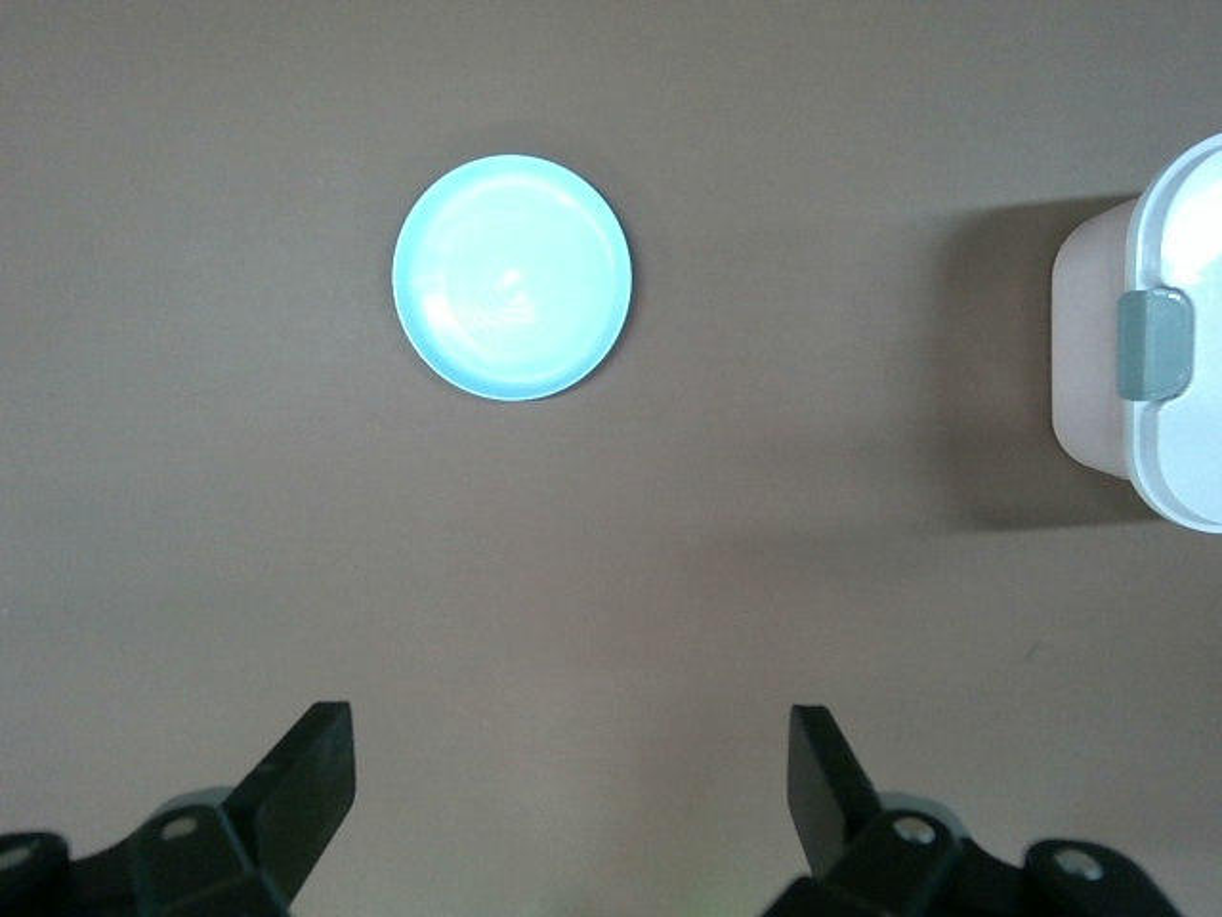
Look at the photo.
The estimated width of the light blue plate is 18 centimetres.
